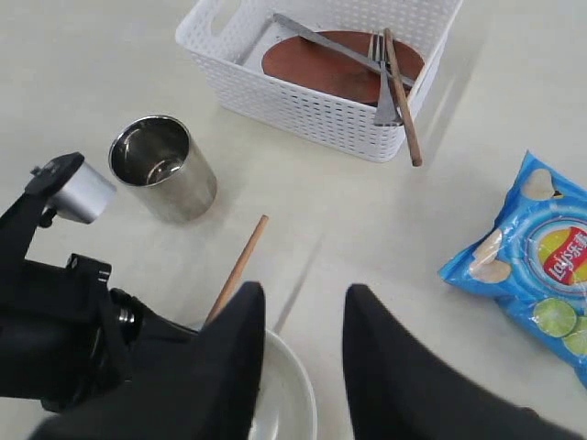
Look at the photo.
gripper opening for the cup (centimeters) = 6
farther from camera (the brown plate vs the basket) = brown plate
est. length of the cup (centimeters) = 9
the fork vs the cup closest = fork
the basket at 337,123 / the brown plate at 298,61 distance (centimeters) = 9
